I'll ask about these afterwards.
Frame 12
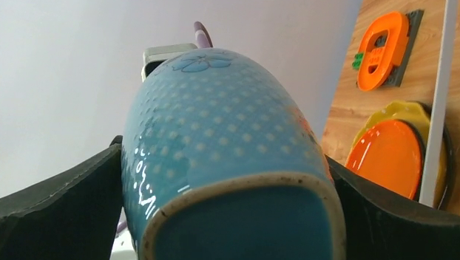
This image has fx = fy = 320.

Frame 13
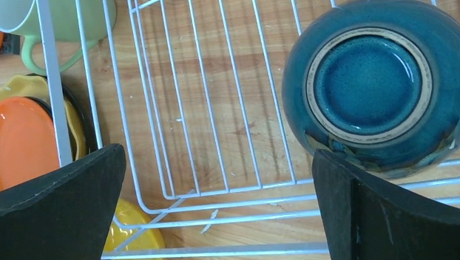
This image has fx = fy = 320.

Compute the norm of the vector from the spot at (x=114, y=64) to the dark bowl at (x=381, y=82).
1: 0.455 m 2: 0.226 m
2
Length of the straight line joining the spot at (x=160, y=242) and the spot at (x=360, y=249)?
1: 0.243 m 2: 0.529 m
1
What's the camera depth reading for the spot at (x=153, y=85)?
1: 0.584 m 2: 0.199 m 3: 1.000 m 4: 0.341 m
4
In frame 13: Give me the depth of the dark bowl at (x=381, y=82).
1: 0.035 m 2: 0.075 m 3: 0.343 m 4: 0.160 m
4
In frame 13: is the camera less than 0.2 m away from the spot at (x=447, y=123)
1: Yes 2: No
1
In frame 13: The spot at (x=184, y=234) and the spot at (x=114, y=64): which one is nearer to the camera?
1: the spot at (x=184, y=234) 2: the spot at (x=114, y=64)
2
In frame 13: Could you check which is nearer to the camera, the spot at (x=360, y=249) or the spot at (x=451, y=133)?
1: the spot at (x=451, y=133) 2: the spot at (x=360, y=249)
2
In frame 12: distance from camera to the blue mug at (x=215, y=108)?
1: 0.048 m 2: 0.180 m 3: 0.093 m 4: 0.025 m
3
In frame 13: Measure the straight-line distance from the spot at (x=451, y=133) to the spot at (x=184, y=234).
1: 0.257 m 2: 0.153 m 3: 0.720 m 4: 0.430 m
1
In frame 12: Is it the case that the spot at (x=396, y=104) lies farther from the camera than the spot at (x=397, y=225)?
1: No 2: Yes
2
